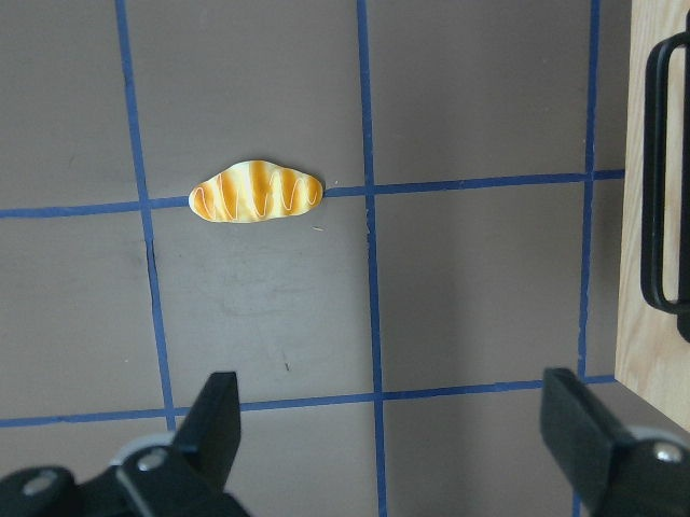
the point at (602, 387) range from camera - 60 centimeters
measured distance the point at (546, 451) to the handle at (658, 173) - 42 centimeters
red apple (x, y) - no red apple visible
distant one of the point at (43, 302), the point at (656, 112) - the point at (43, 302)
